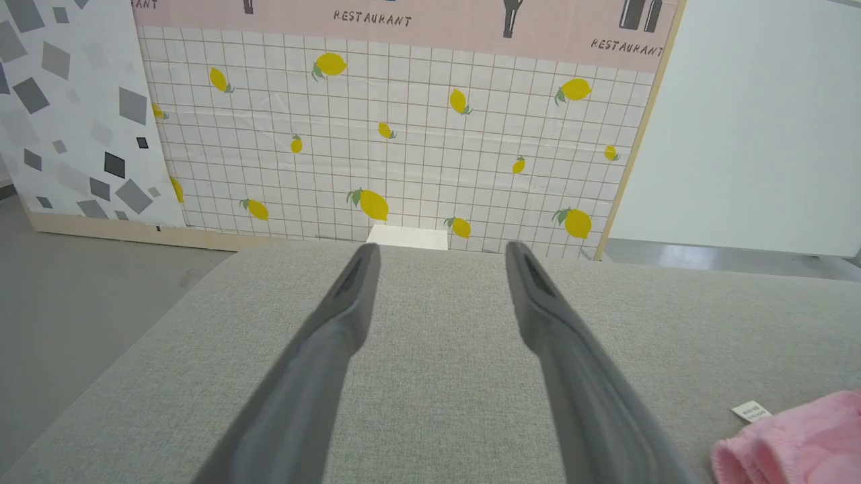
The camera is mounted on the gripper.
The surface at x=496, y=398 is 0 mm above the table.
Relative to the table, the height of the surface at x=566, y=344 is 161 mm.
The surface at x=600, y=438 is 159 mm above the table.
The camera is 216 mm above the table.
